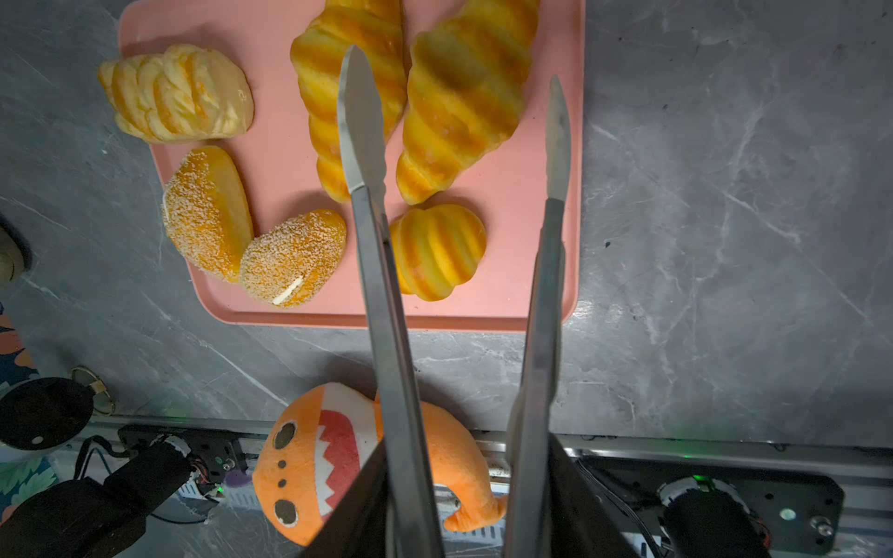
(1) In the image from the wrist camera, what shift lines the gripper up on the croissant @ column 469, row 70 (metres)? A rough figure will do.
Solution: 0.00 to the right, then 0.10 up
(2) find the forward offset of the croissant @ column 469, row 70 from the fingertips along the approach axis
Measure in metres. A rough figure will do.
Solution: 0.15
